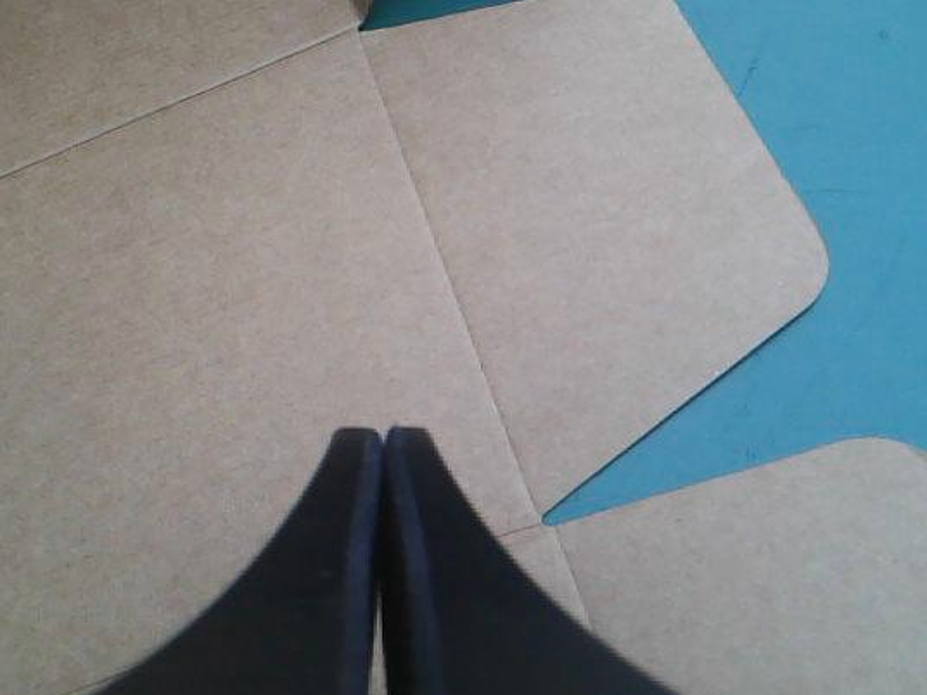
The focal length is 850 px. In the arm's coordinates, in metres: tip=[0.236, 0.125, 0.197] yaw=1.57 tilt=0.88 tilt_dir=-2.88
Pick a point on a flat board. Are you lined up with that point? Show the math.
Flat board: pixel (166, 235)
Going straight down, the gripper lands at: (503, 587)
Error right in the image ≈ -0.109 m
Error up in the image ≈ 0.116 m
Image right, in the arm's axes = (cos(yaw), sin(yaw)) = (cos(1.57), sin(1.57)) = (0.001, 1.000)
Image up, in the arm's axes = (-sin(yaw), cos(yaw)) = (-1.000, 0.001)
Move = error right * image right + error up * image up = -0.109 * (0.001, 1.000) + 0.116 * (-1.000, 0.001) = (-0.116, -0.109) m
New position = tip + move = (0.236, 0.125) + (-0.116, -0.109) = (0.120, 0.016) m
Length of the move = sqrt((-0.116)^2 + (-0.109)^2) = 0.159 m
Lined up (within 0.02 m)? 0.159 >= 0.02, so no
